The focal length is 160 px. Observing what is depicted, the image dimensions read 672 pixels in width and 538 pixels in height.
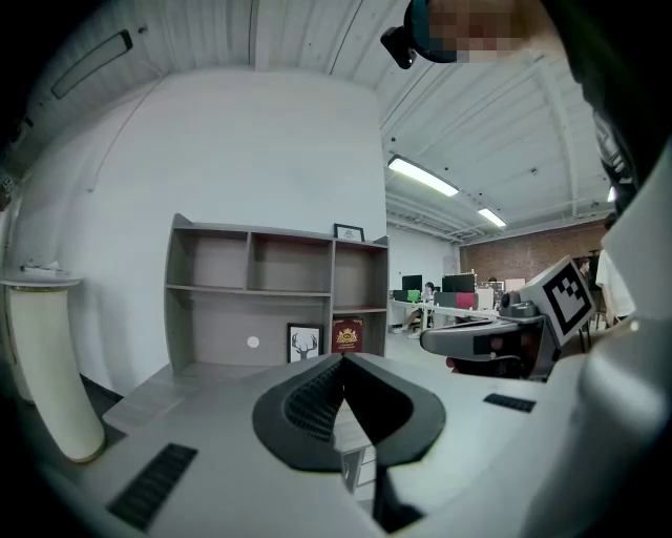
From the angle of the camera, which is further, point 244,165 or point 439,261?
point 439,261

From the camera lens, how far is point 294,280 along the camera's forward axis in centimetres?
66.9

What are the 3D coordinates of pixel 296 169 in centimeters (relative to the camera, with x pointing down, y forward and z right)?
(-51.4, 70.4, -22.2)

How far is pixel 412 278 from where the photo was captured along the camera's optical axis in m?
3.338

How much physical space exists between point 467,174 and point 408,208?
136.0cm

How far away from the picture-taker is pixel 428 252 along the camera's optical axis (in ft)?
14.771

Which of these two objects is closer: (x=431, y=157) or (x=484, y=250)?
(x=431, y=157)

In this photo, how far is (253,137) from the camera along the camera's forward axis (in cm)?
63.4

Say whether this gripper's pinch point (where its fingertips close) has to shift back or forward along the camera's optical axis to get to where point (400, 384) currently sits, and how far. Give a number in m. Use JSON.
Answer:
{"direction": "back", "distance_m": 0.050}

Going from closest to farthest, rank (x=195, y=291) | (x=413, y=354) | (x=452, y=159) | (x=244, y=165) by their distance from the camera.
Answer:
(x=195, y=291) < (x=244, y=165) < (x=452, y=159) < (x=413, y=354)

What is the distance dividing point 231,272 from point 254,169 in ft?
1.646

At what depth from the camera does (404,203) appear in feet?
10.060

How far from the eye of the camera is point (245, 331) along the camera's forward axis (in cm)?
58.2

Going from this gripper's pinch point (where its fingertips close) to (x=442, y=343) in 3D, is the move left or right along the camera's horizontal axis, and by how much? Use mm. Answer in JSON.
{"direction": "right", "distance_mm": 102}

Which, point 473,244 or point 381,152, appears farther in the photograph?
point 473,244

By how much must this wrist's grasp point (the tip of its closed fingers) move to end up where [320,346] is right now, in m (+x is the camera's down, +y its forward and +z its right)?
(0.263, 0.523, -0.092)

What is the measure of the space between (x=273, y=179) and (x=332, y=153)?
37.0 centimetres

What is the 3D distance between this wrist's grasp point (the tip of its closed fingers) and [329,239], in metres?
0.518

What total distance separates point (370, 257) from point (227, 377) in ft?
2.675

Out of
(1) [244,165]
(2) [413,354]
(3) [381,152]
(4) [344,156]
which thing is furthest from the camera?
(2) [413,354]

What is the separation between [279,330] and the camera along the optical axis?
0.631 m

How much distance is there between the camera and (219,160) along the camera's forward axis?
1.888 feet

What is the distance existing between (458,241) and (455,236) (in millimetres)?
261

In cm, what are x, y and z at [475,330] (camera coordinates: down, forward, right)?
(5.9, 12.6, 13.5)

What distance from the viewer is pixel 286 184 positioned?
2.240ft

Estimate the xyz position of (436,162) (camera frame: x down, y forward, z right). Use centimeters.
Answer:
(-163.9, 188.7, 143.0)

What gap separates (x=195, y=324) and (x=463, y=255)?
6.337 m
